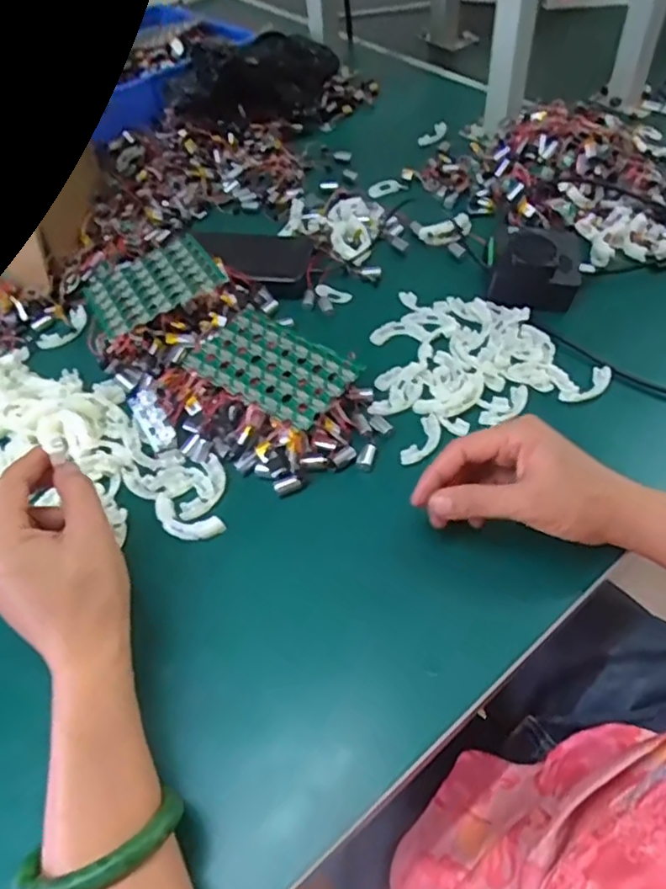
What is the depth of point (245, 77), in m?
0.806
